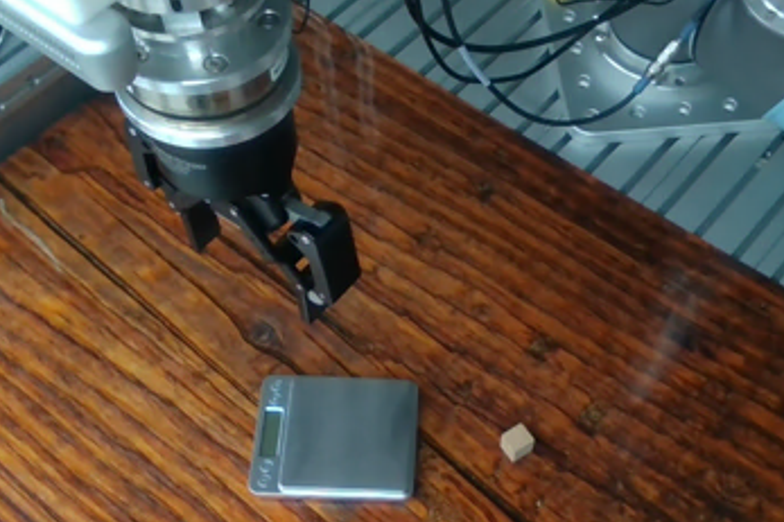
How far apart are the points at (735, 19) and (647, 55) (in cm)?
12.1
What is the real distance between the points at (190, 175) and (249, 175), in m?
0.029
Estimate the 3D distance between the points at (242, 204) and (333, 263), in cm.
5.8
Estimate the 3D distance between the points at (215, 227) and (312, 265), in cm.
13.1
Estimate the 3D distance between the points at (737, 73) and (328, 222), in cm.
50.8
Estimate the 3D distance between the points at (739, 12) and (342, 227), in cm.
48.5
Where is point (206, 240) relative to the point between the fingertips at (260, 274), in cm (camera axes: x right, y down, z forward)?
-3.6, -2.2, 1.1
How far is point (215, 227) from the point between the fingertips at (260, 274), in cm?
4.5
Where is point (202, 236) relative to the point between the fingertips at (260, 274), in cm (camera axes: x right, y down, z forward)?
-3.7, -2.4, 0.4
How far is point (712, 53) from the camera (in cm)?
91.3
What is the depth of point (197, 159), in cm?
50.6
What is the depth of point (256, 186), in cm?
53.1
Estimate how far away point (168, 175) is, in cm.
53.0
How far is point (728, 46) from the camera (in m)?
0.896
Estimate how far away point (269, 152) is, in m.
0.521
